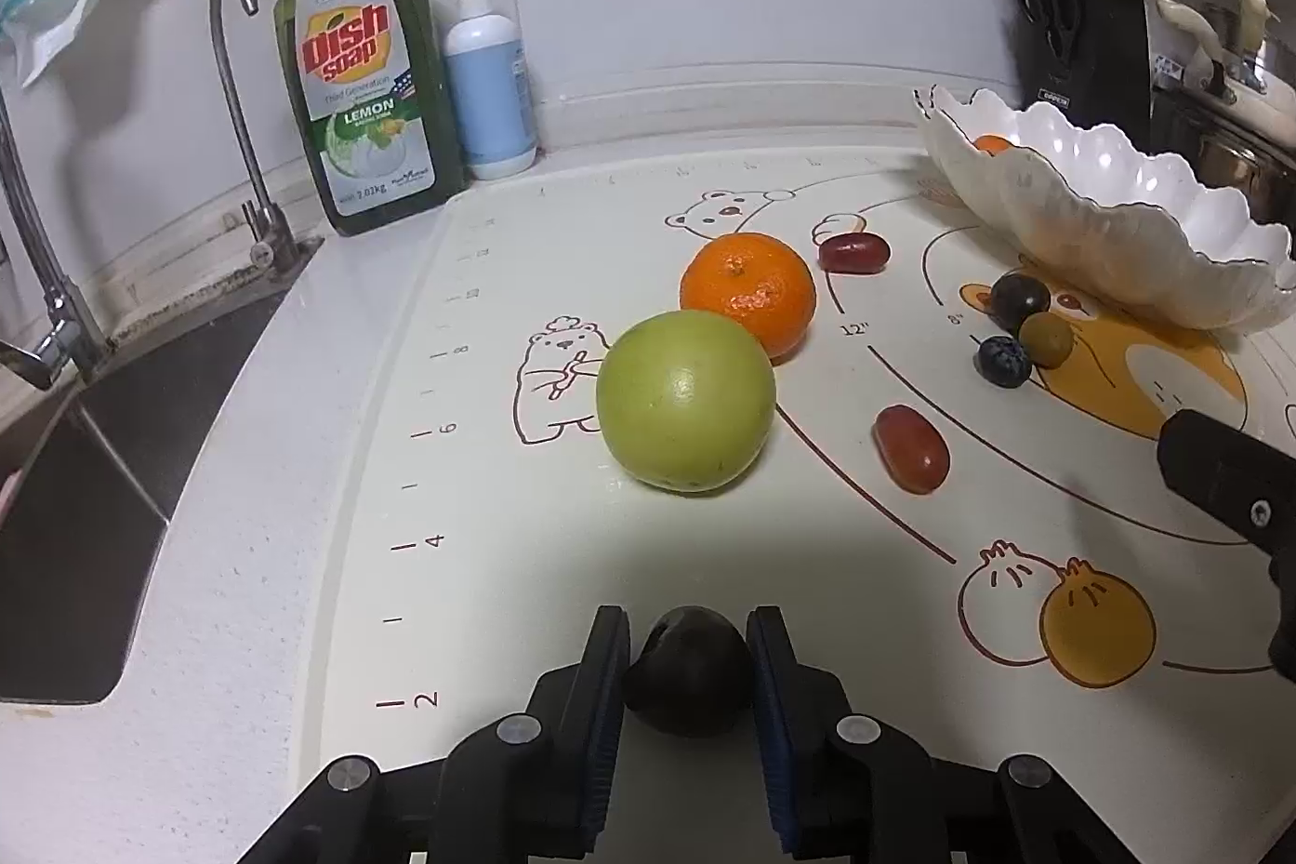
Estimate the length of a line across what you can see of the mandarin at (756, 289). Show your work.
Real span: about 4.6 cm
Endpoints: (696, 254), (811, 321)
Apparent span = sqrt((811 - 696)^2 + (321 - 254)^2) = 133 px
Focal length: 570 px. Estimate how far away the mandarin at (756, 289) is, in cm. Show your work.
Depth = focal length * real span / apparent span = 570 * 4.6 / 133 = 19.7 cm
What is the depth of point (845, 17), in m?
0.40
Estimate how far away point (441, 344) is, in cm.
22.9
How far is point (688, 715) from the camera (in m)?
0.10
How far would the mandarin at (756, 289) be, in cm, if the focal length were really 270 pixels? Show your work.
Depth = focal length * real span / apparent span = 270 * 4.6 / 133 = 9.3 cm
